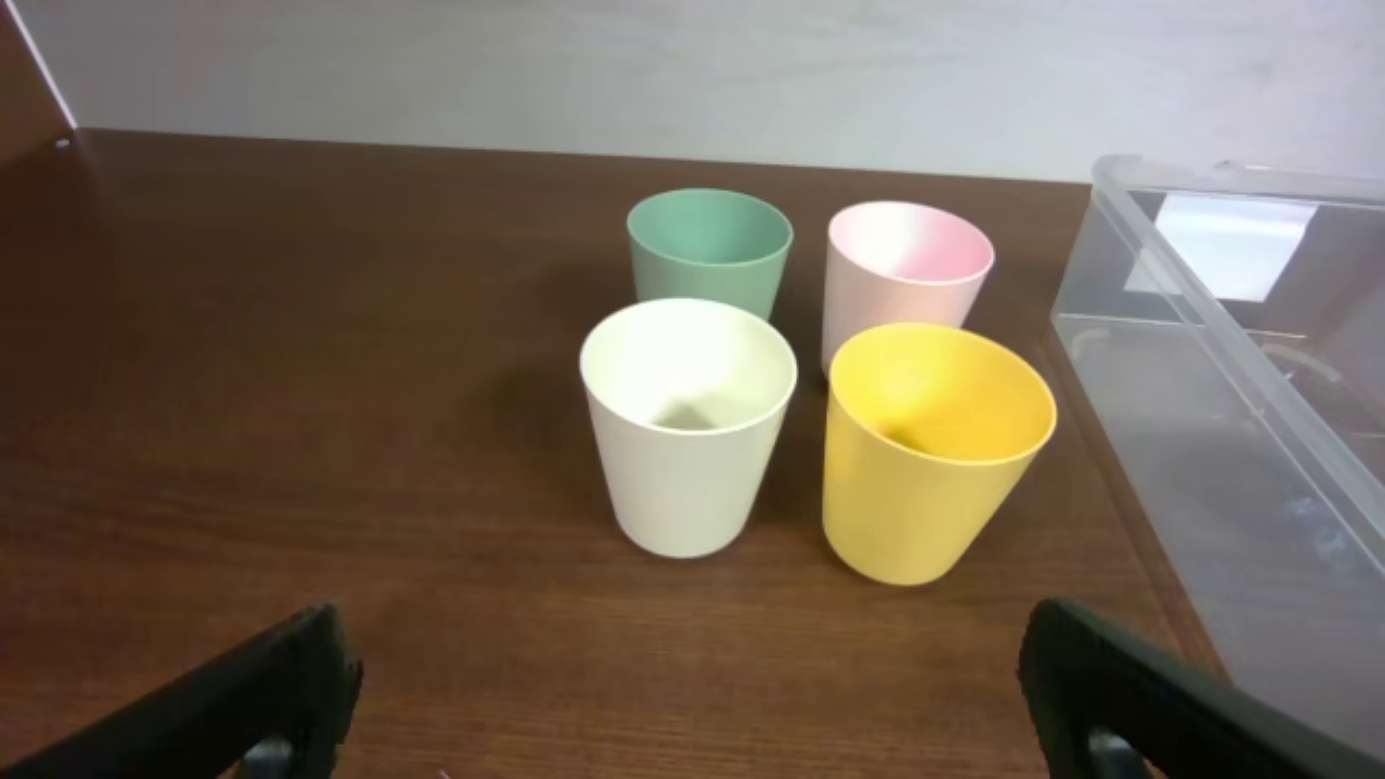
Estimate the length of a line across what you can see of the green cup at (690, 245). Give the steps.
Real size ≈ 7.6 cm
Edge pixels: (630, 237), (784, 260)
Size in pixels = √((784 - 630)² + (260 - 237)²) = 156 px
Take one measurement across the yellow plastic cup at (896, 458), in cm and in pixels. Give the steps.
Real size ≈ 10.1 cm
Edge pixels: (833, 545), (985, 337)
Size in pixels = √((985 - 833)² + (545 - 337)²) = 258 px
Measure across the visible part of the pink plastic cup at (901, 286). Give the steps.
Real size ≈ 7.0 cm
Edge pixels: (825, 286), (979, 286)
Size in pixels = 979 - 825 = 154 px
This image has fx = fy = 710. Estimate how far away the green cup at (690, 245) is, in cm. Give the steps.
Distance from the camera = focal length × real size / size in pixels = 710 × 7.6 / 156 = 34.6 cm
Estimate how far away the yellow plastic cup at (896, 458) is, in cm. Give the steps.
Distance from the camera = focal length × real size / size in pixels = 710 × 10.1 / 258 = 27.8 cm
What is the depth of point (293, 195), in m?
0.53
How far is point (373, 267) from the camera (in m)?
0.46
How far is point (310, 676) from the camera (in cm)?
8.6
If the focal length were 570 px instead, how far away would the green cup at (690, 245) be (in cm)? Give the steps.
Distance from the camera = focal length × real size / size in pixels = 570 × 7.6 / 156 = 27.8 cm
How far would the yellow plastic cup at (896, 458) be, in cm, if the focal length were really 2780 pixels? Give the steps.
Distance from the camera = focal length × real size / size in pixels = 2780 × 10.1 / 258 = 108.8 cm
